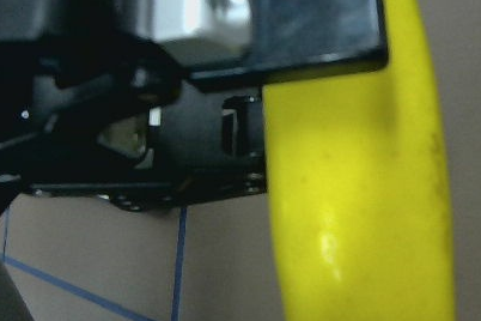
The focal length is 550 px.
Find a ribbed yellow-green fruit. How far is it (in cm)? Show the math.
Location: (355, 141)
Edge pixels: (265, 133), (439, 119)
Apparent span = √((439 − 265)² + (133 − 119)²) = 175 px
Actual span ≈ 3.9 cm
Depth = focal length × actual span / apparent span = 550 × 3.9 / 175 = 12.3 cm
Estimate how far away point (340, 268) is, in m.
0.110
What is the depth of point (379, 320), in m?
0.110
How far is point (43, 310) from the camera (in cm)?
70.4
